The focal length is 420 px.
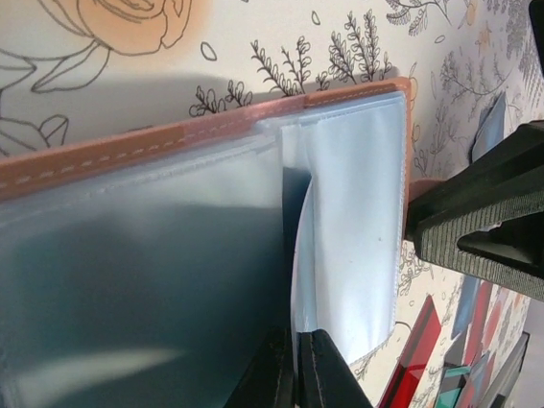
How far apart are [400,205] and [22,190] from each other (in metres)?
0.124

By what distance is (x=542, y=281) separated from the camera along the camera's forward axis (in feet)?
0.520

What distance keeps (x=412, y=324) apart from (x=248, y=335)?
0.150 metres

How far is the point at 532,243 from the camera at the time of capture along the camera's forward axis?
0.602ft

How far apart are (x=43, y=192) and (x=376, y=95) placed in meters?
0.101

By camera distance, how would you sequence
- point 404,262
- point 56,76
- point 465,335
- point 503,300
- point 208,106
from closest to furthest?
point 56,76 → point 208,106 → point 404,262 → point 465,335 → point 503,300

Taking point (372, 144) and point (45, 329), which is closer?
point (45, 329)

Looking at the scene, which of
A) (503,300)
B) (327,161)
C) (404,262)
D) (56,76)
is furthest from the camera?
(503,300)

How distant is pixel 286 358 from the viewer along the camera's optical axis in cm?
7.9

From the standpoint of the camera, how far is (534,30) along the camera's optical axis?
17.1cm

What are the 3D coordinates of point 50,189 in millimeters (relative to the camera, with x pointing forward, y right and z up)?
(65, -34, 2)

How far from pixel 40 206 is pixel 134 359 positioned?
0.035 metres

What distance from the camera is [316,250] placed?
0.401ft

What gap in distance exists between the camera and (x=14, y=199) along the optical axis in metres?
0.062

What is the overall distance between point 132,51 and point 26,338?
0.164 ft

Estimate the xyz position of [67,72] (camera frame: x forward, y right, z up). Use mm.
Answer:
(67, -32, 21)

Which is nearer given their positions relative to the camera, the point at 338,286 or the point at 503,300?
the point at 338,286

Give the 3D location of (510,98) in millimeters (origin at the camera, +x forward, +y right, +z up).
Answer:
(281, 168, 74)

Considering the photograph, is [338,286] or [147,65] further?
[338,286]

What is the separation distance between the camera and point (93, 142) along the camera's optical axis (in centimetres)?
6.9

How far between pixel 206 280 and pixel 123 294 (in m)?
0.019

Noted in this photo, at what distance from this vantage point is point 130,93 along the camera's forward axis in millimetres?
75

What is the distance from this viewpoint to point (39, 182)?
0.211ft
